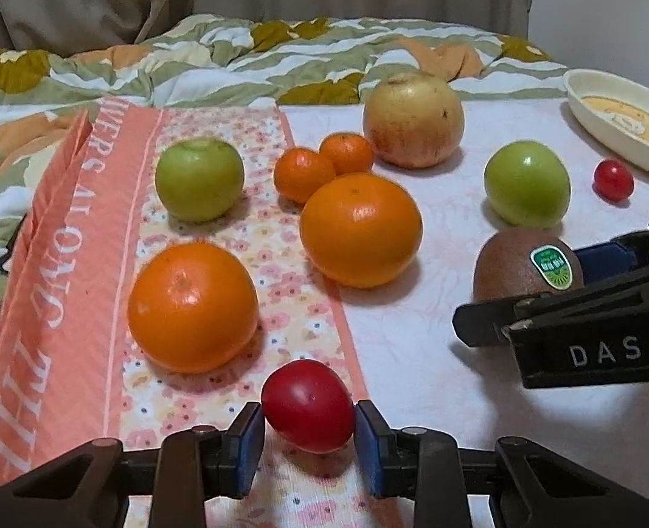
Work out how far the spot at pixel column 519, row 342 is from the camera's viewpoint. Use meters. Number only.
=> 0.120
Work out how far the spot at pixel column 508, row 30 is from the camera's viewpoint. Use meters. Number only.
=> 1.352
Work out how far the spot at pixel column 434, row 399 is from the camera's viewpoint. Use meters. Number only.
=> 0.185
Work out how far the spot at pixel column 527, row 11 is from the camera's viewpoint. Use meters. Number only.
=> 1.269
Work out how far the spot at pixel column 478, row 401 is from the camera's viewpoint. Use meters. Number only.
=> 0.184
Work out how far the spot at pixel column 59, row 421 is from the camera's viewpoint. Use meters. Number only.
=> 0.172
